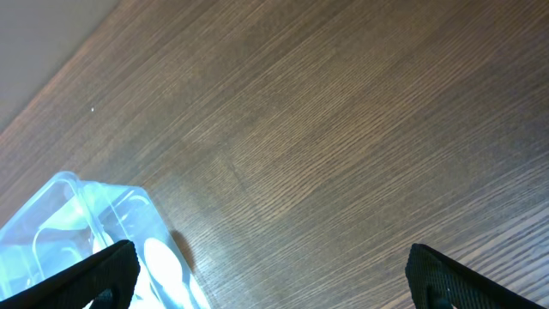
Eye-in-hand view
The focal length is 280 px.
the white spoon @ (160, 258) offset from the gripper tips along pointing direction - 0.160 m
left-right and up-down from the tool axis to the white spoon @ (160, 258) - 0.125 m to the left, 0.164 m down
